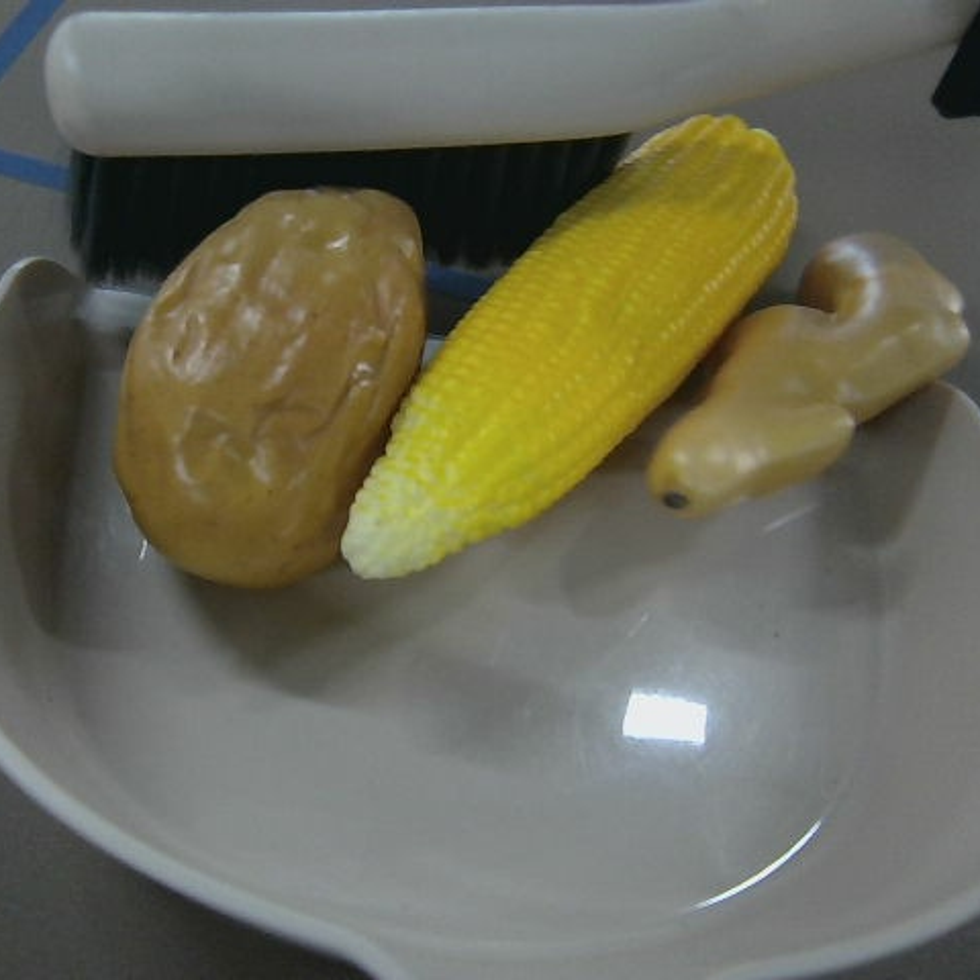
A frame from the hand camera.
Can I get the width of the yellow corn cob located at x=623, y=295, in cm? Looks like 4.4 cm.
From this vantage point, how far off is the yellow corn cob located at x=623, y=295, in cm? About 21.3 cm.
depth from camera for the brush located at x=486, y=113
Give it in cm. Close to 20.3 cm.
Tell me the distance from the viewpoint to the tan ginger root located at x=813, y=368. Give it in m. It's roughly 0.225 m from the lens.
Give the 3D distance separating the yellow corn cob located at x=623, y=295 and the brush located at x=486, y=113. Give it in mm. 49 mm or so.
